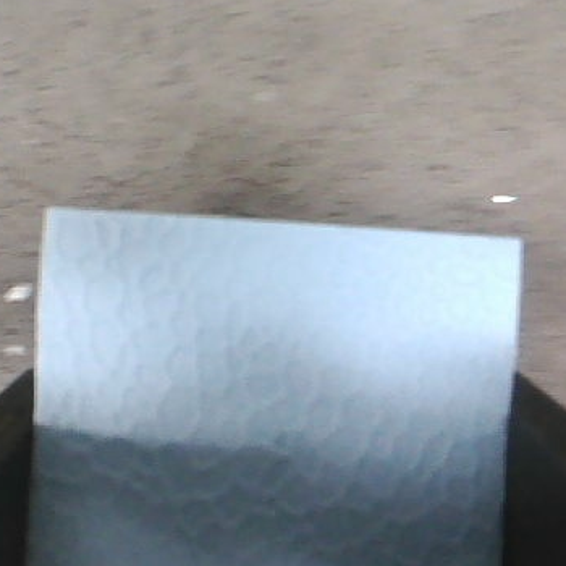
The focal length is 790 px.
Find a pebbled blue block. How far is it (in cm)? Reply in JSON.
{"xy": [274, 400], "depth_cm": 9.9}
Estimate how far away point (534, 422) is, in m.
0.096
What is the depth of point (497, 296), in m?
0.101
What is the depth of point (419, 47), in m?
0.272
